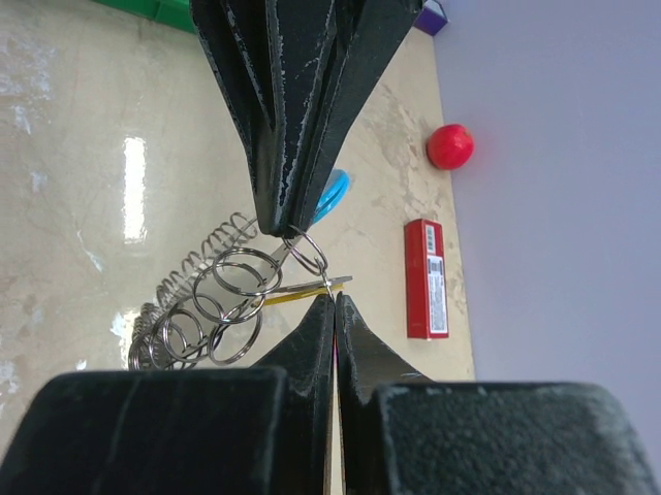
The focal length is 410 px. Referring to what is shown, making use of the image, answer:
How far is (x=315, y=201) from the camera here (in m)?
0.13

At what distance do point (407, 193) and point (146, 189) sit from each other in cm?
41.4

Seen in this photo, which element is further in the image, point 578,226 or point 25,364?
point 578,226

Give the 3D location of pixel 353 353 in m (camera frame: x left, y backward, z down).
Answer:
(-0.003, -0.091, 0.022)

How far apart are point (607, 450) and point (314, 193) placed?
103 millimetres

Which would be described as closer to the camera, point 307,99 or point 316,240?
point 307,99

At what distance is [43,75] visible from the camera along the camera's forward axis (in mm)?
406

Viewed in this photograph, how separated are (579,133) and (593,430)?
679mm

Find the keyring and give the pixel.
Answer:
(222, 299)

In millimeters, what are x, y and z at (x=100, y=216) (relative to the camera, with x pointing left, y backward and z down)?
(245, -415, -39)

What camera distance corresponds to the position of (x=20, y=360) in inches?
14.13

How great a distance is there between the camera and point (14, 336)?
360 mm

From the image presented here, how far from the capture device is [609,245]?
55.6 centimetres

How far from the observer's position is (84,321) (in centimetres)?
39.2

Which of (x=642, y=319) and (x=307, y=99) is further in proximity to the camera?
(x=642, y=319)

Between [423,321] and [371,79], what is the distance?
545 millimetres

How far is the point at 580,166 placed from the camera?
0.59 m

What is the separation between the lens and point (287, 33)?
0.09 meters
